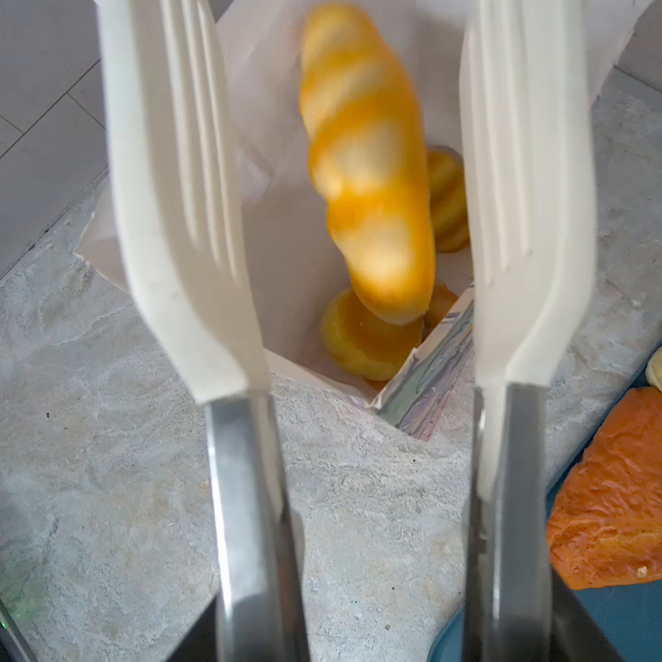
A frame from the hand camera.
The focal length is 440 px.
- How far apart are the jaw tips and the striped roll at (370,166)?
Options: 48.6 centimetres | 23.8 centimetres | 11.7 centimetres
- 11.7 centimetres
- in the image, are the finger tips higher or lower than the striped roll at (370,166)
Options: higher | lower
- lower
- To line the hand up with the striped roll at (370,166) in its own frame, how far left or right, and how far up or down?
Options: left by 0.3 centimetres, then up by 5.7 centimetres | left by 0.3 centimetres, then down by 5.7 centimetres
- left by 0.3 centimetres, then up by 5.7 centimetres
